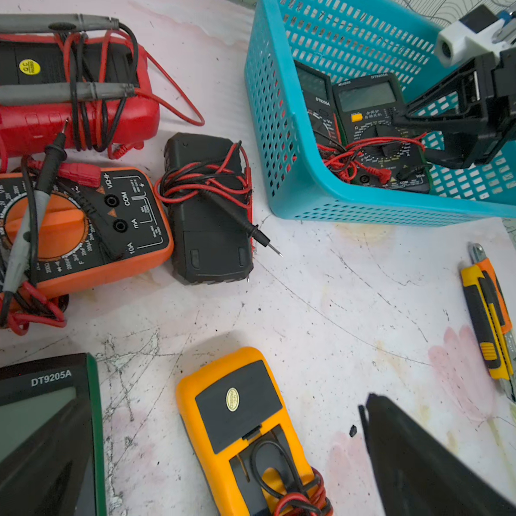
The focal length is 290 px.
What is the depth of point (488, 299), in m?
0.38
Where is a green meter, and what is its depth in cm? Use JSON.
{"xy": [4, 432], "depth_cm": 15.2}
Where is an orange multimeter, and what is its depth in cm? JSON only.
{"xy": [230, 402], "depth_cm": 19.4}
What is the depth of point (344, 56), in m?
0.39
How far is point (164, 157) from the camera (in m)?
0.28
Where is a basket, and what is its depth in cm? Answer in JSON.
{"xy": [353, 38], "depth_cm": 36.7}
